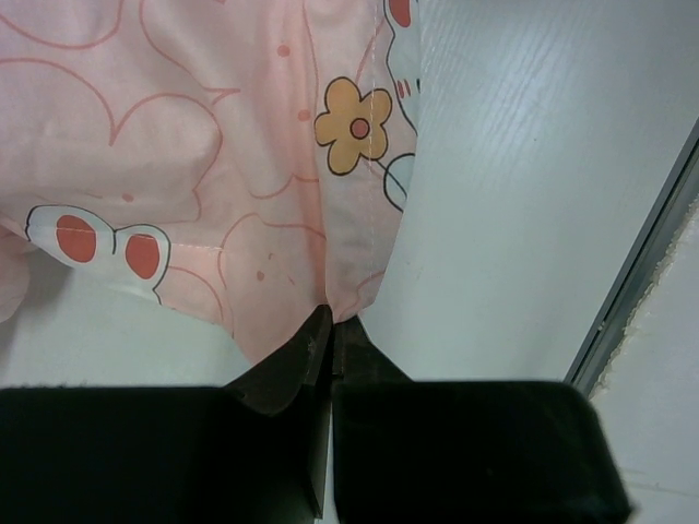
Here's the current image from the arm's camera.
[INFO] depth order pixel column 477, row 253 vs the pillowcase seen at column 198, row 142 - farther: pixel column 477, row 253
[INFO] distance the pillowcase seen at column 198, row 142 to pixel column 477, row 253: 16.7 cm
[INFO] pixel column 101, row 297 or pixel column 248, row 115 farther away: pixel column 101, row 297
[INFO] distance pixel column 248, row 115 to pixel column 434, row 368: 19.1 cm
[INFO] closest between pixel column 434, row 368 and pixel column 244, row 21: pixel column 244, row 21
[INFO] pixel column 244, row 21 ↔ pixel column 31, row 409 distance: 13.1 cm
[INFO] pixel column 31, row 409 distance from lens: 3.3 cm
